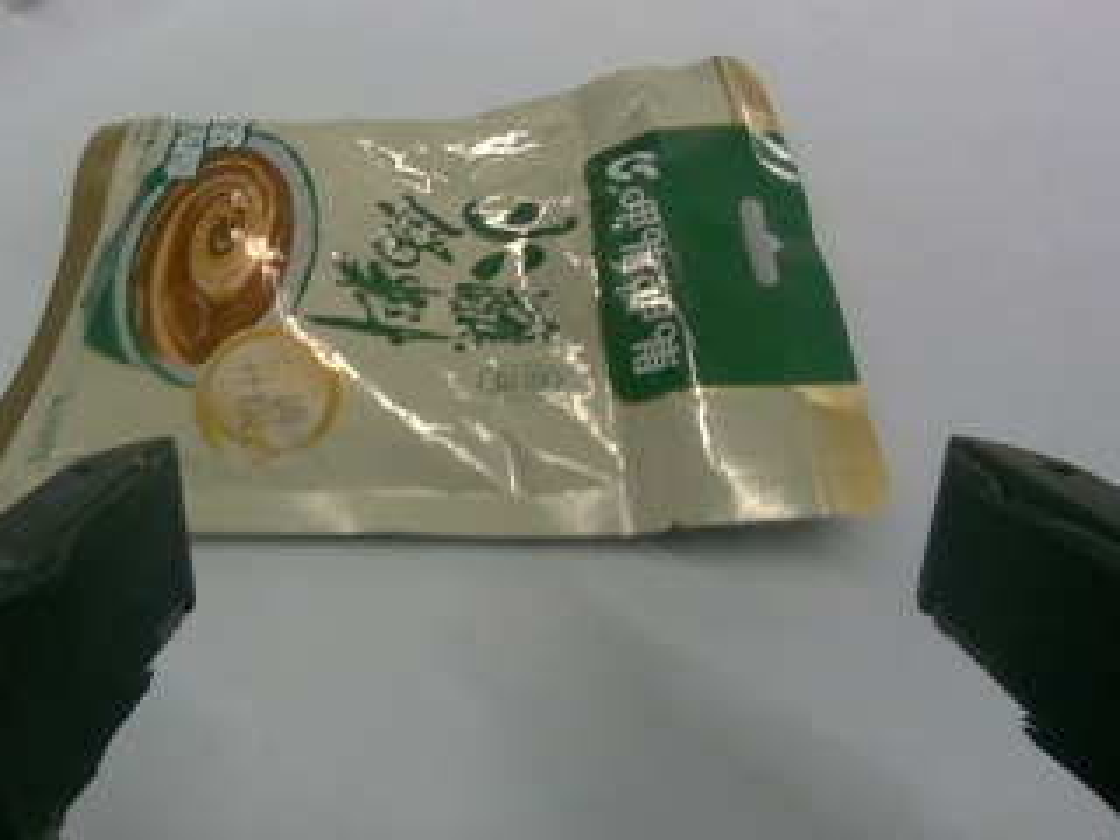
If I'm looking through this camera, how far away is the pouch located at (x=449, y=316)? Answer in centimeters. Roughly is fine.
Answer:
17cm
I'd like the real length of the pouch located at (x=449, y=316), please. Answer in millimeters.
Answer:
173mm
